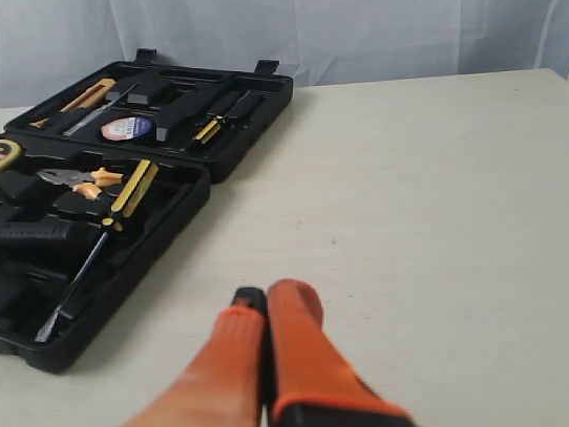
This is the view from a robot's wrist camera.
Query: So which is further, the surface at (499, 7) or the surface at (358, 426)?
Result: surface at (499, 7)
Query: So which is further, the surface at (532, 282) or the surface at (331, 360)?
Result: surface at (532, 282)
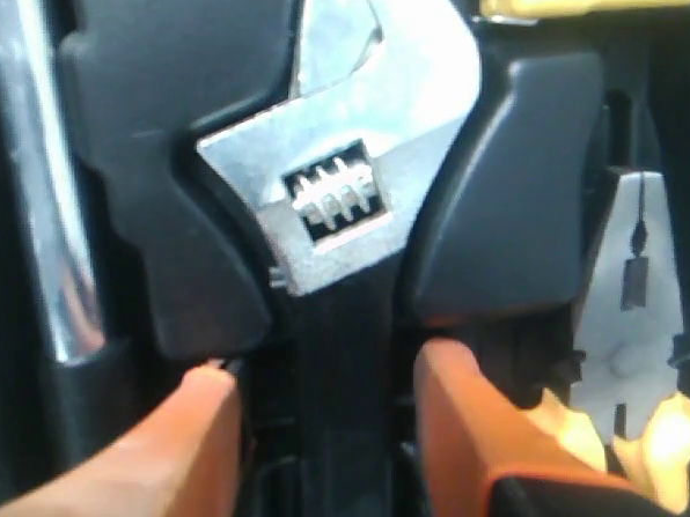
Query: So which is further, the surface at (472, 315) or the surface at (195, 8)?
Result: surface at (472, 315)
